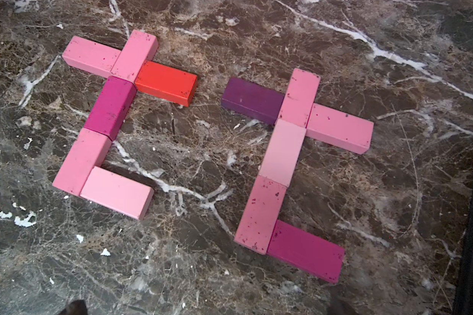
My fingers vs the pale pink block seen at 123,194: how far apart, left to right?
A. right by 7.7 centimeters
B. left by 7.7 centimeters
Answer: B.
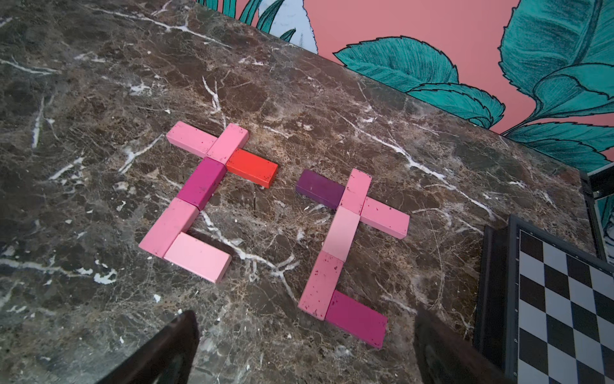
My fingers vs the pale pink block seen at 199,258: how far apart, left to right?
A. right by 11.2 centimeters
B. left by 11.2 centimeters
Answer: B.
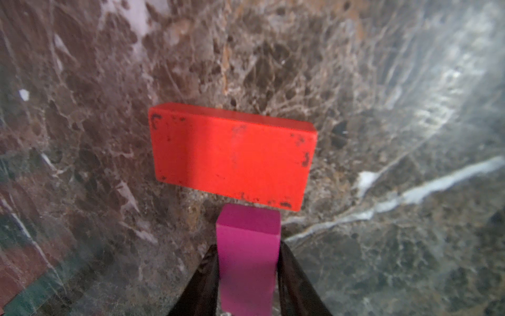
My fingers vs the red block seen at 232,154: how far apart, left to right? Use centimeters.
Answer: Left by 0.6 centimeters
